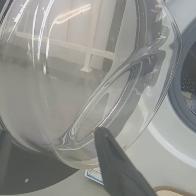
**Question:** Estimate the depth separation of the point at (172, 54) relative to the point at (143, 0). Answer in cm.
**Answer:** 5.1

**Question:** Estimate the depth separation of the point at (45, 164) relative to the washing machine door at (41, 57). Answer in cm.
**Answer:** 13.7

**Question:** Estimate the depth separation of the point at (182, 178) relative to the point at (6, 114). Answer in cm.
**Answer:** 35.8

**Question:** Estimate the depth separation of the point at (194, 139) relative to the point at (94, 11). Answer in cm.
**Answer:** 30.8

